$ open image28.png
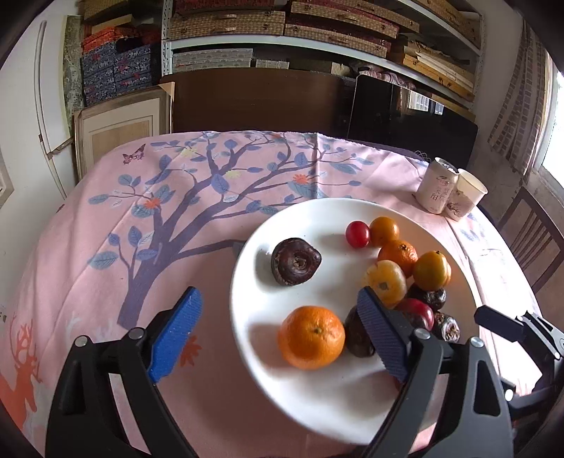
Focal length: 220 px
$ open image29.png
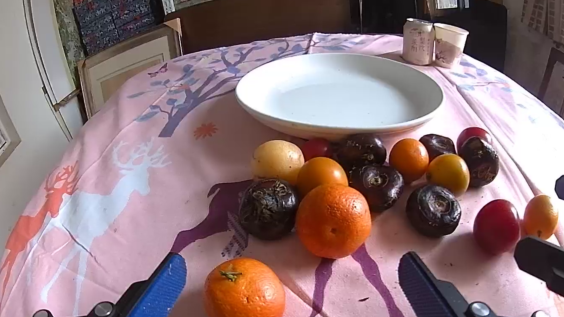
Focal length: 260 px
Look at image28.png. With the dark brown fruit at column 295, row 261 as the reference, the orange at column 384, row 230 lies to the right in the picture.
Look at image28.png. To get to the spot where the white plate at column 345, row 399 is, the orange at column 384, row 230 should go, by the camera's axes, 6.6 centimeters to the left, 12.8 centimeters down and 9.7 centimeters back.
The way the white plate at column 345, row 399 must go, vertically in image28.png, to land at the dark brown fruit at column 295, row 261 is up.
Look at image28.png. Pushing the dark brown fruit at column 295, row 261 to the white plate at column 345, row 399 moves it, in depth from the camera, closer
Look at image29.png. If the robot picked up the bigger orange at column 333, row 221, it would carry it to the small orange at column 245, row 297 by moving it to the left in the frame.
